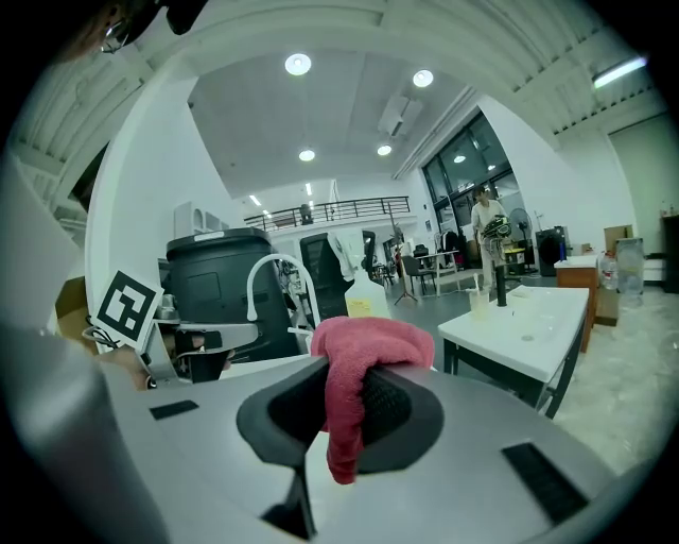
more remote of the surface at (418, 318) and the surface at (422, 157): the surface at (422, 157)
depth at the surface at (337, 289): 1.04 m
depth order the surface at (462, 209) vs the surface at (440, 219) - farther: the surface at (440, 219)
the surface at (300, 205) vs the surface at (462, 193) farther: the surface at (300, 205)
d(the surface at (418, 318), the surface at (462, 193)): 4.96 m
line length the surface at (462, 209) to the surface at (300, 205): 5.83 m
